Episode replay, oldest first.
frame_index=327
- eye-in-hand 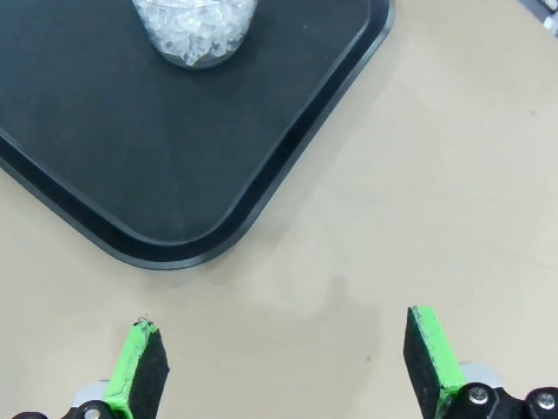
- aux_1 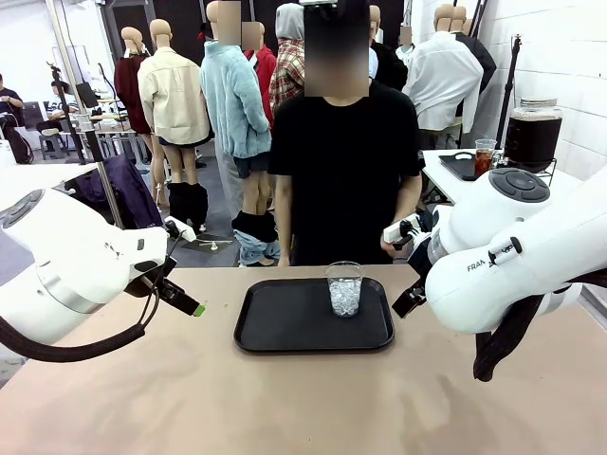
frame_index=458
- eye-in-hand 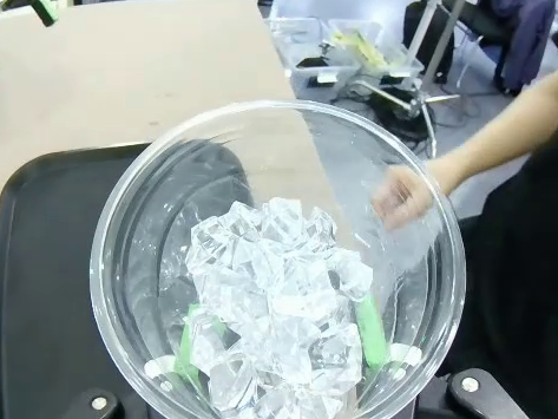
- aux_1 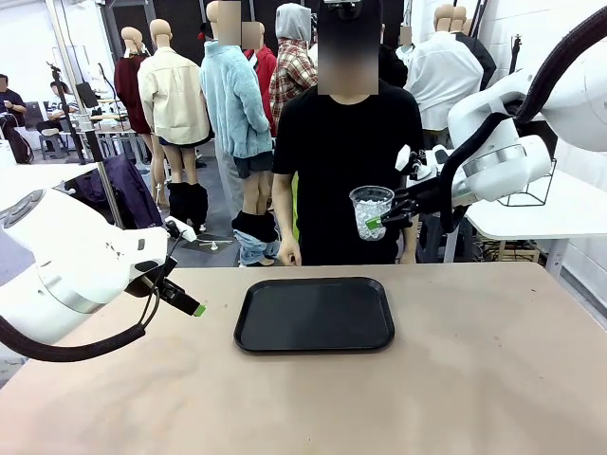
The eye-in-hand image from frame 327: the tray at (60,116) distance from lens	23.5 cm
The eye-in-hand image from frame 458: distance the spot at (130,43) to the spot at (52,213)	32.9 cm
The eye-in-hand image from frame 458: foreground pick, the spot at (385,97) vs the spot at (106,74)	the spot at (106,74)
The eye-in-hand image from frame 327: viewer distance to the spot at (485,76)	28.3 cm
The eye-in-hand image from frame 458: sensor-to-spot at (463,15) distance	206.7 cm
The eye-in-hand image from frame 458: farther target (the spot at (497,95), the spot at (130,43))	the spot at (497,95)
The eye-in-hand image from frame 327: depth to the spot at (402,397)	24.7 cm
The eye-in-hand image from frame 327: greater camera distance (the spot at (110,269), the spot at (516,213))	the spot at (516,213)
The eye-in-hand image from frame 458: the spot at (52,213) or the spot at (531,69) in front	the spot at (52,213)
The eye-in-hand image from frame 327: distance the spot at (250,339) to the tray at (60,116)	17.6 cm
